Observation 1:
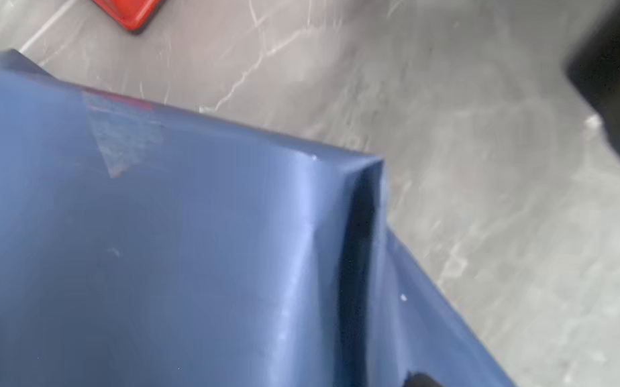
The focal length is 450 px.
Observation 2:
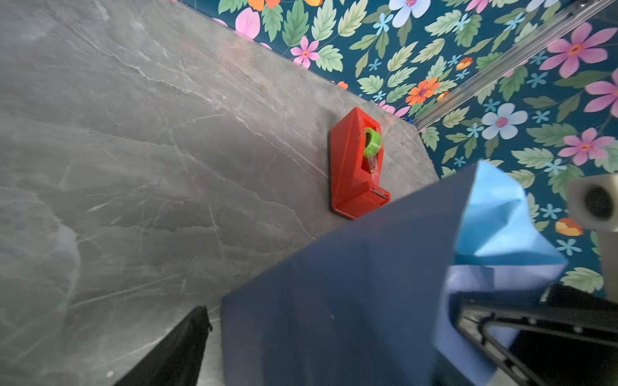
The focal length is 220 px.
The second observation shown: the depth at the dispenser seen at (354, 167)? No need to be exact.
about 0.30 m

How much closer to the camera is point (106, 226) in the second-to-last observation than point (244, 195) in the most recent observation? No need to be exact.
0.13 m

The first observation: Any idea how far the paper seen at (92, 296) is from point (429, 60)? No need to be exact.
about 0.15 m

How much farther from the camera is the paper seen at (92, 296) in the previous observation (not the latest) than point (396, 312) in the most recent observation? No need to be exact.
0.05 m

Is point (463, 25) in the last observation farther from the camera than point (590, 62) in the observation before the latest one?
yes

